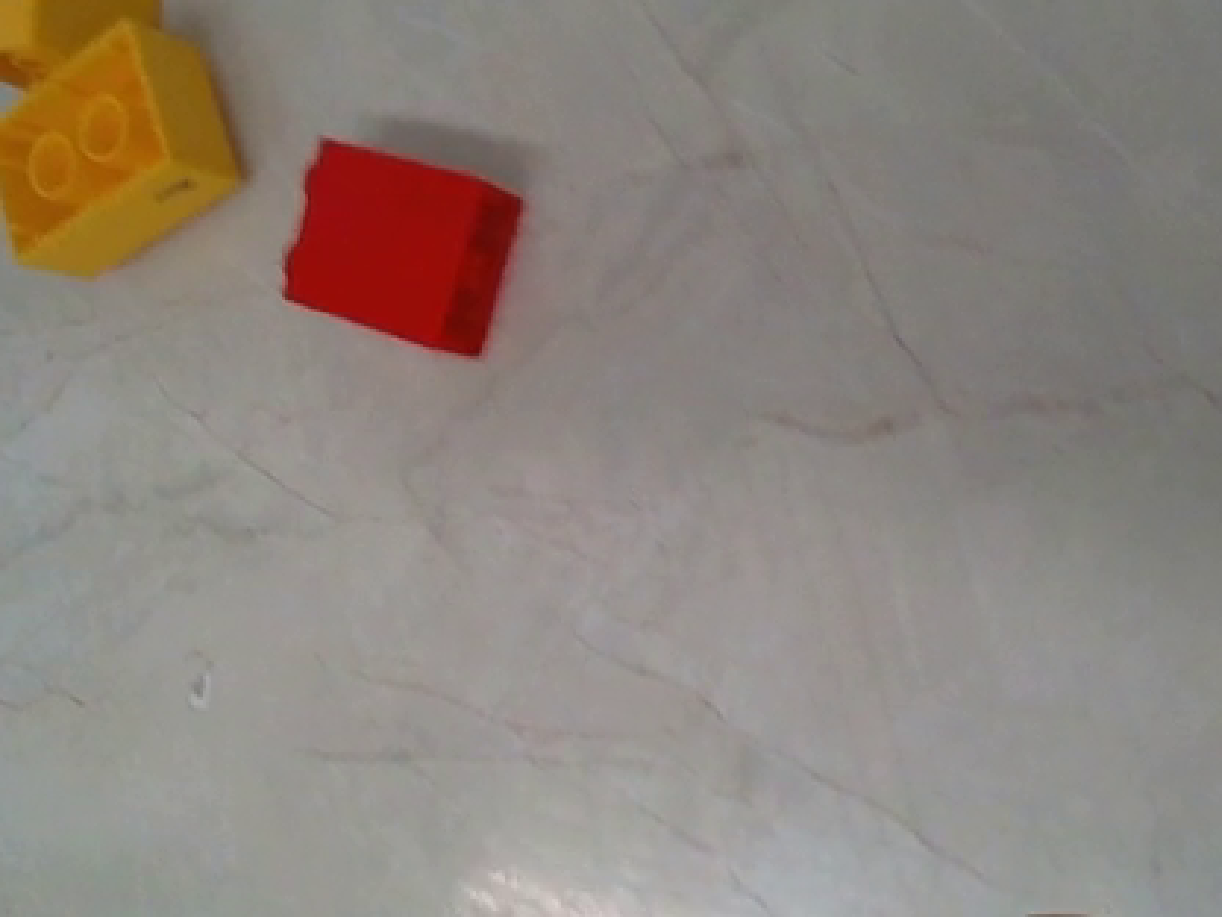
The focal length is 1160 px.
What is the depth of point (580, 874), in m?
0.217
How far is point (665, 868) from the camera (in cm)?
21.0
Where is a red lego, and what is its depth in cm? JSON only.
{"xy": [406, 239], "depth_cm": 21.0}
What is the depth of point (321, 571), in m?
0.240
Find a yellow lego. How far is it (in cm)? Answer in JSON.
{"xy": [27, 4], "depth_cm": 22.6}
